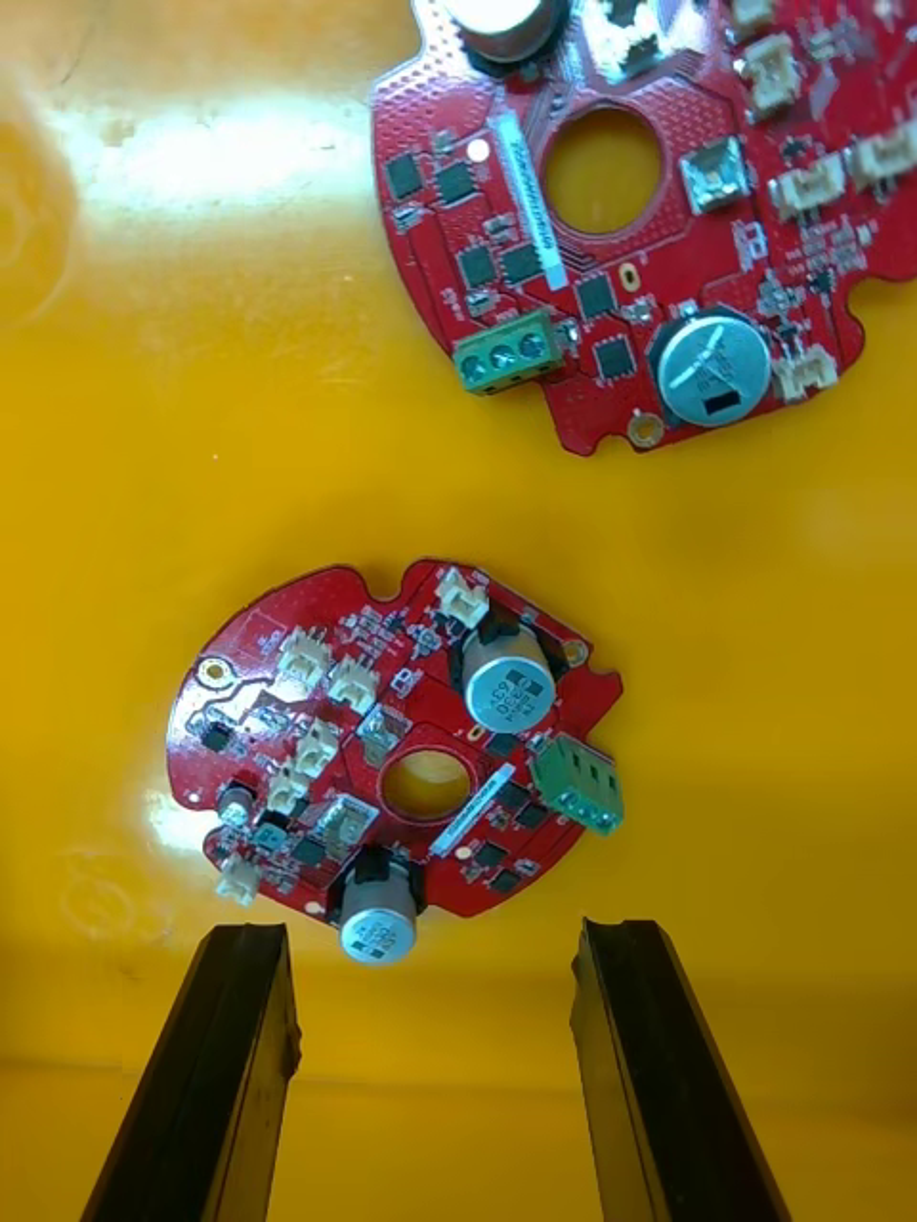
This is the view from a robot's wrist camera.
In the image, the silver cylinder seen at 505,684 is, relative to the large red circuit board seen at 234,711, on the right.
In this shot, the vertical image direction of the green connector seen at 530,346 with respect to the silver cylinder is up.
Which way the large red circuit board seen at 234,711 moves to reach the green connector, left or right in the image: right.
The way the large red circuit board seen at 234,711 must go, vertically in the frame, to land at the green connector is up.
